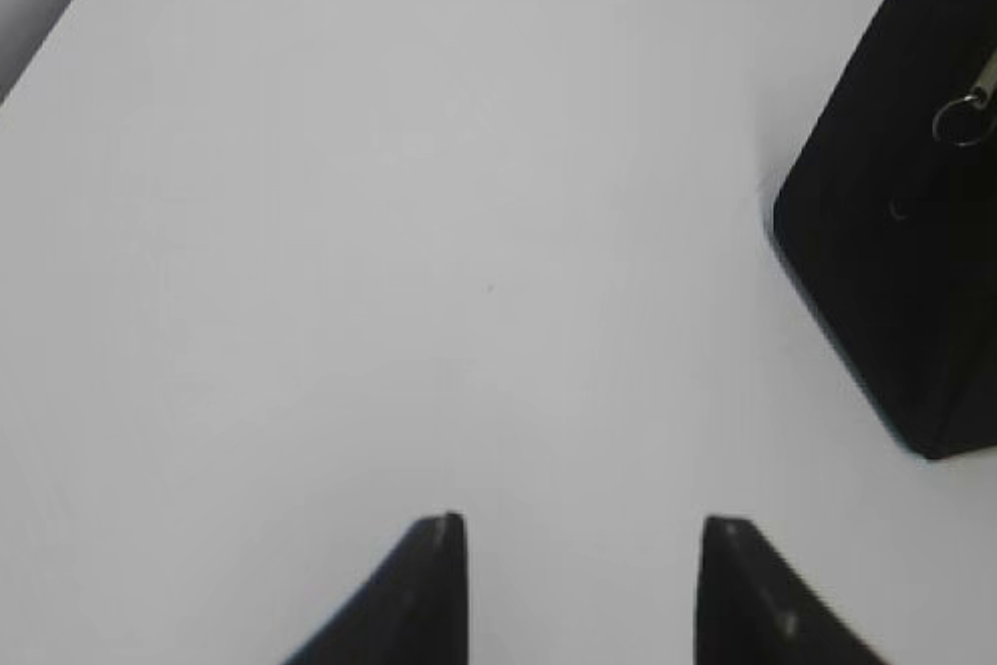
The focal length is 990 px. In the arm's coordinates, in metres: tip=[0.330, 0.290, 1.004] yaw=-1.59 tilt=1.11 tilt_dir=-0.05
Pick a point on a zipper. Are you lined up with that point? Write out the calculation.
Zipper: at (991, 77)
Where the gripper would land, going straight down: below the picture
Offset right in the picture ≈ 0.162 m
Offset up in the picture ≈ 0.263 m
Picture right, in the arm's axes = (cos(yaw), sin(yaw)) = (cos(-1.59), sin(-1.59)) = (-0.019, -1.000)
Picture up, in the arm's axes = (-sin(yaw), cos(yaw)) = (1.000, -0.019)
Move = offset right × picture right + offset up × picture up = 0.162 × (-0.019, -1.000) + 0.263 × (1.000, -0.019) = (0.260, -0.167) m
New position = tip + move = (0.330, 0.290) + (0.260, -0.167) = (0.590, 0.123) m
Distance to move = √(0.260² + (-0.167)²) = 0.309 m
Lined up (within 0.02 m)? 0.309 ≥ 0.02, so no
